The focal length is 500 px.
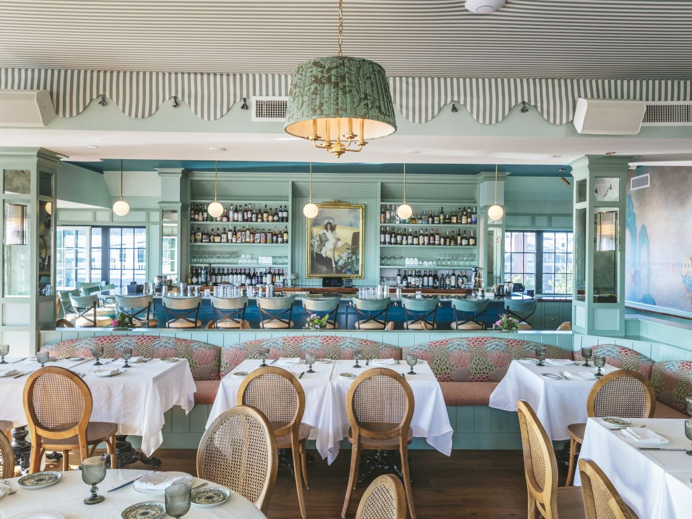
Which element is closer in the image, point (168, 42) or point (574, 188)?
point (168, 42)

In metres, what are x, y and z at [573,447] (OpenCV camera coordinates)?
(1.59, 1.31, 3.49)

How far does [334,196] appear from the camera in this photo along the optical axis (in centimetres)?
968

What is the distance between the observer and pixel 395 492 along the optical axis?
4.66 feet

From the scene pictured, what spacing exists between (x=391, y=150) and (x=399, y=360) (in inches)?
89.2

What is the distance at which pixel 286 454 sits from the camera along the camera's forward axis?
365 centimetres

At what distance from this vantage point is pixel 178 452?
166 inches

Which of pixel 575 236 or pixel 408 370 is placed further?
pixel 575 236

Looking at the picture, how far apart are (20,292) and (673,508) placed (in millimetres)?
5856

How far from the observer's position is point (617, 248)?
565 cm

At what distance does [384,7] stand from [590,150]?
119 inches

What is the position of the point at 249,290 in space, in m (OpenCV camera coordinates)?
(-1.59, 0.52, 8.23)

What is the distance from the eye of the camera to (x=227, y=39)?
387 cm

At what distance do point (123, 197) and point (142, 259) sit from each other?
1407 millimetres

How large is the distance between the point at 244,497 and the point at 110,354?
3.42 m

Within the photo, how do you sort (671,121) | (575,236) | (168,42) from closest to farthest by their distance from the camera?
(168,42), (671,121), (575,236)

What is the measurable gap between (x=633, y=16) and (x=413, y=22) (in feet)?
4.92

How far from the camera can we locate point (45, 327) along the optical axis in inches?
211

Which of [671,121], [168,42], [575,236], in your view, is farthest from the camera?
[575,236]

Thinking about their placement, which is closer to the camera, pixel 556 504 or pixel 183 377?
pixel 556 504

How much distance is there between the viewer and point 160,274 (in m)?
9.48

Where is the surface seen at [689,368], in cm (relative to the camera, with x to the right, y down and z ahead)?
(278, 89, 405)

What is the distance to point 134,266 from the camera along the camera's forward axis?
1091 cm
